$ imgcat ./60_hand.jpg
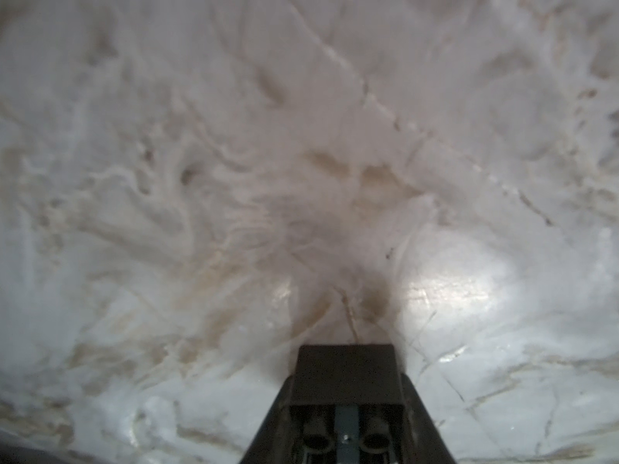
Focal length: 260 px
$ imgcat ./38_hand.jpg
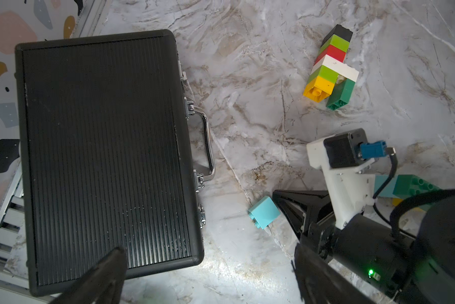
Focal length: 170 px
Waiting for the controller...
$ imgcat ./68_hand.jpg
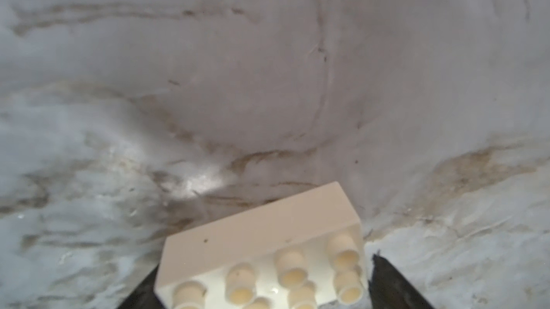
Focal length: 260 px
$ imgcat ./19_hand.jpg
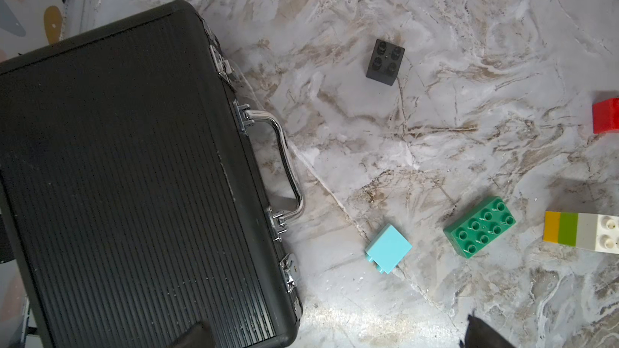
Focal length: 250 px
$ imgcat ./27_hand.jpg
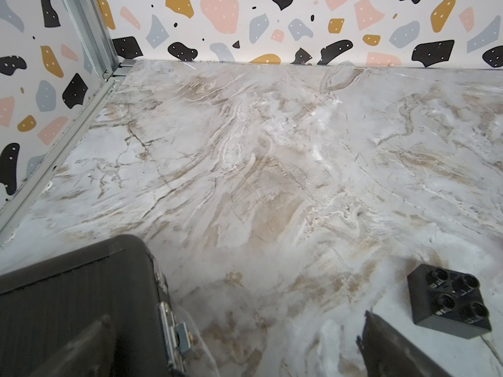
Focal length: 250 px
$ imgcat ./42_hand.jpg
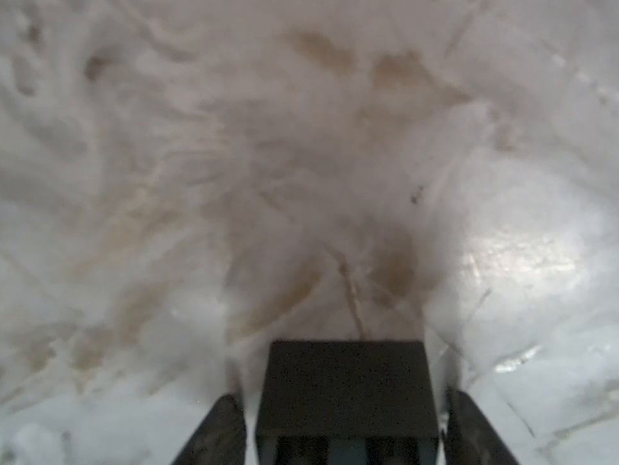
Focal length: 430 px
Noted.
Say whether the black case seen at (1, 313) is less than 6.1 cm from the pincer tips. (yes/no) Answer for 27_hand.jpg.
no
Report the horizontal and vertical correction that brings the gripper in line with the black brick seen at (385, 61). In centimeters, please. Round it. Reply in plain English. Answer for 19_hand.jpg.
The offset is 5 cm right and 8 cm up.
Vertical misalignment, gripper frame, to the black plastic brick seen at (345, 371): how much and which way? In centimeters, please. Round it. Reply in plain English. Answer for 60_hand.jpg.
A correction of 2 cm up.
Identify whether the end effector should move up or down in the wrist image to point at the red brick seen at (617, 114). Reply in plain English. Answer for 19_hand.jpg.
Up, in its own frame.
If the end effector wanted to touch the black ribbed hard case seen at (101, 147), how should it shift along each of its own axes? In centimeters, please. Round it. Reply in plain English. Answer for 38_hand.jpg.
The black ribbed hard case seen at (101, 147) is 13 cm left, 0 cm up and 13 cm forward.
